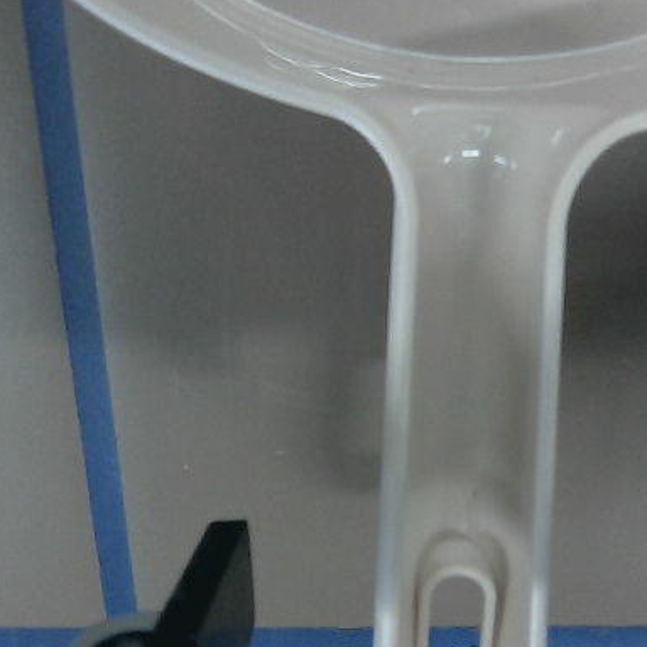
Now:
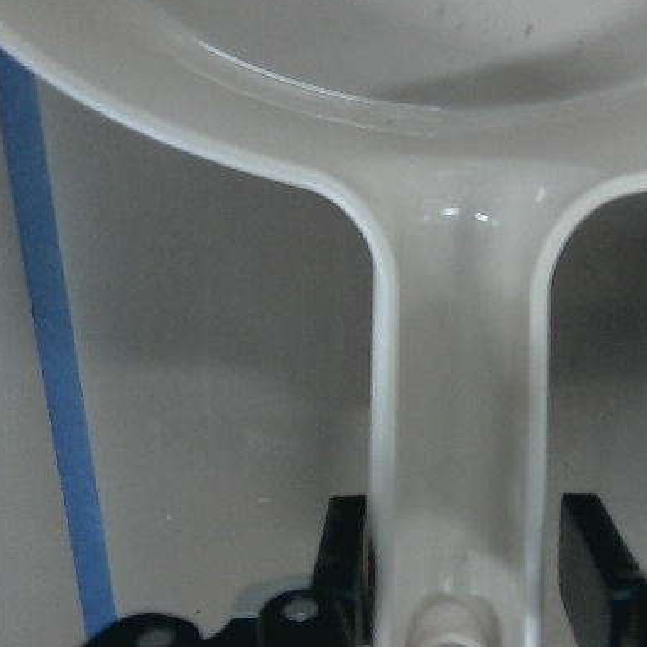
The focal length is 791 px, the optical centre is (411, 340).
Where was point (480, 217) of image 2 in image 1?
[499, 159]
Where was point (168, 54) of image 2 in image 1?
[197, 0]
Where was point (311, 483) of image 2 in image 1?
[326, 437]
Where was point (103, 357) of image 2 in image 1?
[125, 305]
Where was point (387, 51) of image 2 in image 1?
[412, 3]
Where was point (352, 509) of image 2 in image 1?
on the gripper
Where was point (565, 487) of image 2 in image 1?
[576, 446]
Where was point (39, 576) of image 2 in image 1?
[56, 524]
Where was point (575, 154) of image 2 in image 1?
[596, 96]
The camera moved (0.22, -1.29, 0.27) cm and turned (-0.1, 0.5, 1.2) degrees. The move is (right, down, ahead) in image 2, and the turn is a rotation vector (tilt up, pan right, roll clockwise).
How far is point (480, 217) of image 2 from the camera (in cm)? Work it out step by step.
Match in image 1: (499, 159)
Lens distortion: small
With the camera's turn undone = (499, 159) rotated by (0.1, -0.5, -1.2) degrees = (488, 156)
Parallax in y = 156 - 217 = -61 px
Pixels from centre = 156 - 340 = -184 px
Depth = (focal length * move down - pixels from centre * move ahead) / parallax = (791 * (-1.29) - (-184) * 0.27) / (-61) = (-1020.39 - (-49.68)) / (-61) = -970.71 / (-61) = 15.9 cm
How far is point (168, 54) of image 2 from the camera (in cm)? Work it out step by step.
Match in image 1: (197, 0)
Lens distortion: small
With the camera's turn undone = (197, 0) rotated by (0.1, -0.5, -1.2) degrees = (182, 2)
Parallax in y = 2 - 54 = -52 px
Pixels from centre = 2 - 340 = -338 px
Depth = (focal length * move down - pixels from centre * move ahead) / parallax = (791 * (-1.29) - (-338) * 0.27) / (-52) = (-1020.39 - (-91.26)) / (-52) = -929.13 / (-52) = 17.9 cm
